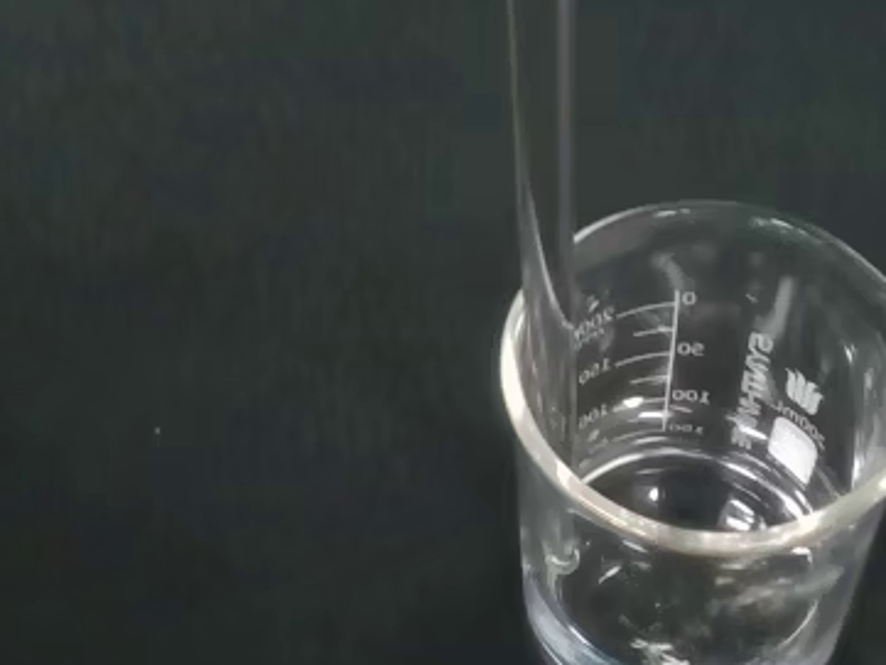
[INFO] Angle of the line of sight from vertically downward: 35°
